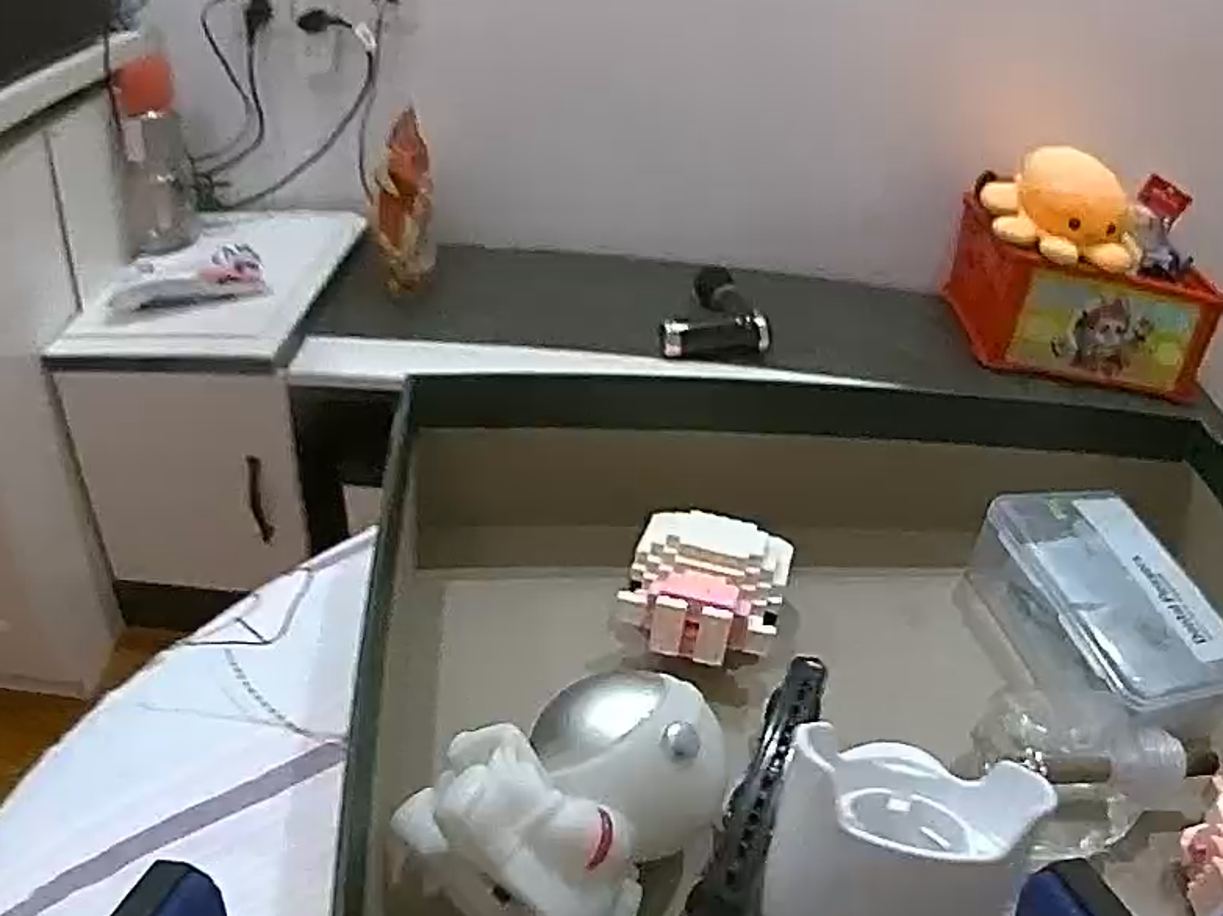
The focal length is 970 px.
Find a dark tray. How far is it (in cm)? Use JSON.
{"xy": [363, 752], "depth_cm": 18.1}
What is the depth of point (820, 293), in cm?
119.3
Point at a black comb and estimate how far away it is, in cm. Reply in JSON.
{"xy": [746, 815], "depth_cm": 20.3}
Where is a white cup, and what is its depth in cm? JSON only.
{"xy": [887, 862], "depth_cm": 17.0}
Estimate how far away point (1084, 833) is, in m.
0.219
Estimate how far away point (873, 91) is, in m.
1.071
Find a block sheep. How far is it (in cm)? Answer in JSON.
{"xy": [715, 580], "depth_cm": 25.5}
